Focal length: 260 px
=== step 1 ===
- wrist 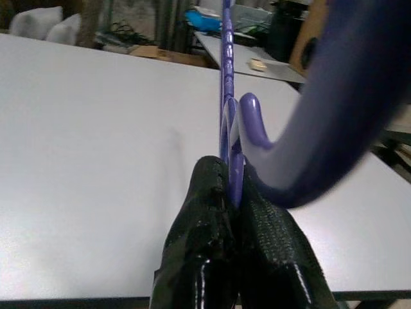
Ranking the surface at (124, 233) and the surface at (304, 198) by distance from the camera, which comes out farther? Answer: the surface at (124, 233)
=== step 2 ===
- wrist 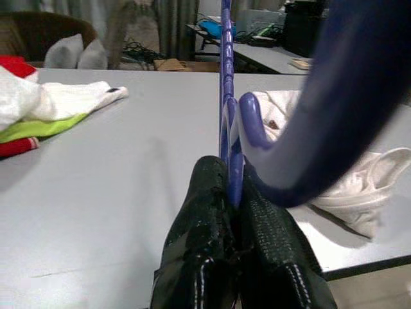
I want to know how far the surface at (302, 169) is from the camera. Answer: 6.1 cm
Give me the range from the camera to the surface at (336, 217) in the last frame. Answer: 29.7 cm
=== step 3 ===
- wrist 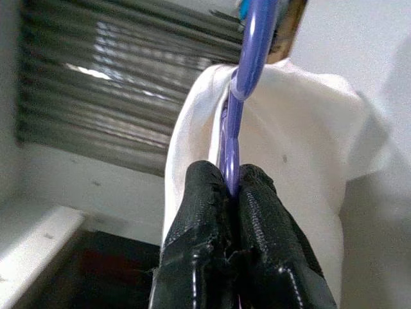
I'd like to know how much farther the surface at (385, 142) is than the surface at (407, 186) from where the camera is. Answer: 3.6 cm
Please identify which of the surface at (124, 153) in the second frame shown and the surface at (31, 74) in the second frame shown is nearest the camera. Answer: the surface at (124, 153) in the second frame shown
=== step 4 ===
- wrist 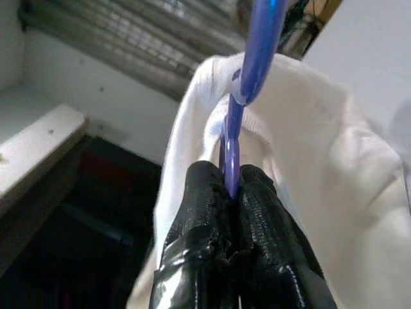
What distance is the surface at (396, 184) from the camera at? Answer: 21.7 cm
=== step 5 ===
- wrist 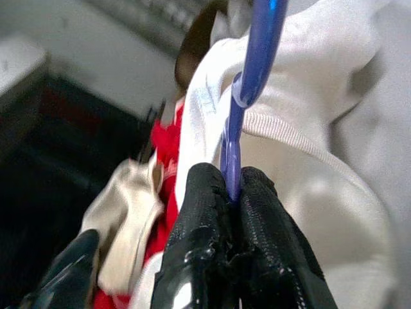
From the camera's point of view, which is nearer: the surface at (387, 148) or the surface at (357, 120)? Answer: the surface at (387, 148)
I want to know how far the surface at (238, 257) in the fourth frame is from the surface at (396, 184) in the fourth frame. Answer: 21.8 cm
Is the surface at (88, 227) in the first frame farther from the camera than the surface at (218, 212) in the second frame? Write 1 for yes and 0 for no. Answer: 1
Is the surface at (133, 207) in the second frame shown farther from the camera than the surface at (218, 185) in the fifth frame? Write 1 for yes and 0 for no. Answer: 1
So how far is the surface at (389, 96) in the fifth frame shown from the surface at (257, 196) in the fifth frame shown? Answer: 18.2 cm
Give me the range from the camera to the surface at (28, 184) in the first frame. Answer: 25.4 cm
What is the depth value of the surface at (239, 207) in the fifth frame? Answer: 7.2 cm
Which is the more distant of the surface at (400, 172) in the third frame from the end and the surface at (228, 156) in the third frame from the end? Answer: the surface at (400, 172) in the third frame from the end
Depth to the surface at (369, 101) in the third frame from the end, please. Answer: 29.0 cm
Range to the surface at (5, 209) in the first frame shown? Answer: 22.5 cm
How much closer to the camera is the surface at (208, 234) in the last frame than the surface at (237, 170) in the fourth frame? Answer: 2.5 cm
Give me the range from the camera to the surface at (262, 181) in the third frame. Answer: 8.2 cm
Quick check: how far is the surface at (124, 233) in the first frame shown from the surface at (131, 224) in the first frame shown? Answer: 1.1 cm
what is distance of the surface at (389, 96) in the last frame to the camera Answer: 19.4 cm
